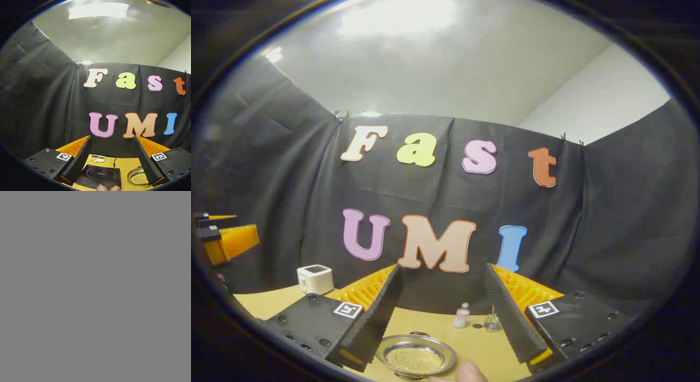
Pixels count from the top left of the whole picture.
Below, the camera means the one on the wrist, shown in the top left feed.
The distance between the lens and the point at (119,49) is 205 centimeters.
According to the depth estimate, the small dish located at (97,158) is 65 centimeters from the camera.
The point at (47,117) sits 73 centimeters from the camera.
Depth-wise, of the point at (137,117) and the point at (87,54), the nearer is the point at (137,117).
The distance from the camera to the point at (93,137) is 80 centimeters.
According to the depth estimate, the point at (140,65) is 95 centimeters from the camera.
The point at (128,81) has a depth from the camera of 91 centimeters.
